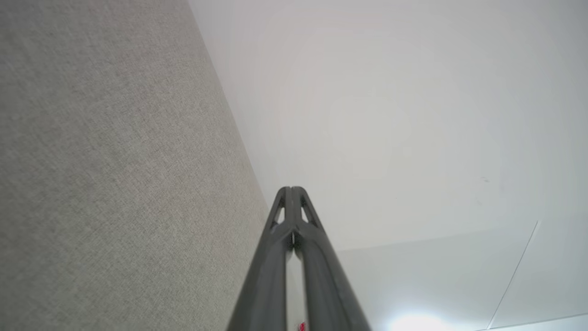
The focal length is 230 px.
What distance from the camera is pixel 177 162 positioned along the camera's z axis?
228mm

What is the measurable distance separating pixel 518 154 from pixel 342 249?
0.573m

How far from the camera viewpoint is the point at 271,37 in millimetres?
504

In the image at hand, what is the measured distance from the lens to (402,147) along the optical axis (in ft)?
1.906

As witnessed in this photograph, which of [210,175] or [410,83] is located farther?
[410,83]

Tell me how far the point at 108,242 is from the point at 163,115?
12.3 cm

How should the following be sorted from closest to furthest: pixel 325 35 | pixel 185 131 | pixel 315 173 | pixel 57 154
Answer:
pixel 57 154
pixel 185 131
pixel 325 35
pixel 315 173

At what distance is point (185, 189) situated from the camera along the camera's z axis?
0.231 m

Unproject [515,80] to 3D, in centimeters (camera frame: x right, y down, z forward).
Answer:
(45.5, -15.8, 44.5)

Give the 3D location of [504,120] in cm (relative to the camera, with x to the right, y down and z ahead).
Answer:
(47.3, -8.2, 49.0)

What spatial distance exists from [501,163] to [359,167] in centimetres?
34.1

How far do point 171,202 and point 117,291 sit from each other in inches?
3.08

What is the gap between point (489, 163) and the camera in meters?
0.550

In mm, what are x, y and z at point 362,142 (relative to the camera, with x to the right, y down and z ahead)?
(181, -39, 593)

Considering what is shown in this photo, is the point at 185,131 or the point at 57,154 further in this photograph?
the point at 185,131

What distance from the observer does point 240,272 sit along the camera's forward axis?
0.303 m

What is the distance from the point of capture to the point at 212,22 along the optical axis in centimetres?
50.0

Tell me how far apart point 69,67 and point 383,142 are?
58.2 cm

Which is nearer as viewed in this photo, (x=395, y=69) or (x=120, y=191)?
(x=120, y=191)

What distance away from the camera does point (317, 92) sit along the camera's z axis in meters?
0.551

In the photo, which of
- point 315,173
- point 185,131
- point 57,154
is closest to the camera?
point 57,154

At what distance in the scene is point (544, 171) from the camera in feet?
1.757

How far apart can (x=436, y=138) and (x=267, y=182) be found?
1.554ft
